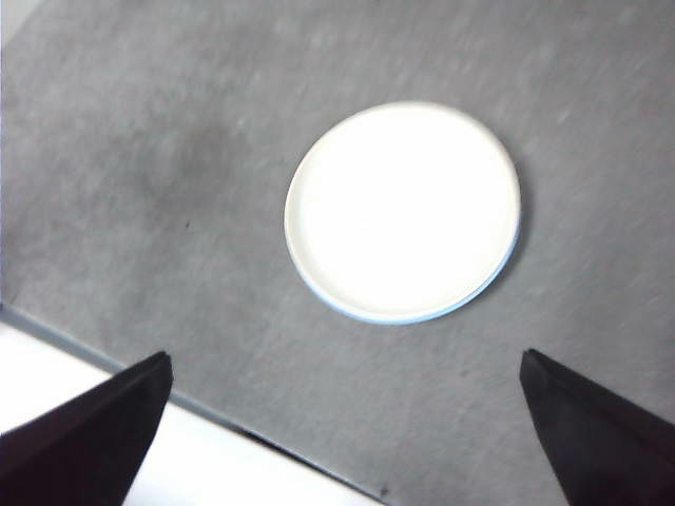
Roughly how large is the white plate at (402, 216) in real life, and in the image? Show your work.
Actual size: about 20.8 cm
Opposite edges: (285, 212), (519, 212)
Size in the image = 519 - 285 = 234 px
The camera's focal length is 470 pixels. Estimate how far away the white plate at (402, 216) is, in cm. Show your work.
Distance = focal length * actual size / size in the image = 470 * 20.8 / 234 = 41.8 cm
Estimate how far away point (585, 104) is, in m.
0.438
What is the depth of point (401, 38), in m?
0.528
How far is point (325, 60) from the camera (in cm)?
54.2
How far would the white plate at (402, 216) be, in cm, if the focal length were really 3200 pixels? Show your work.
Distance = focal length * actual size / size in the image = 3200 * 20.8 / 234 = 284.4 cm
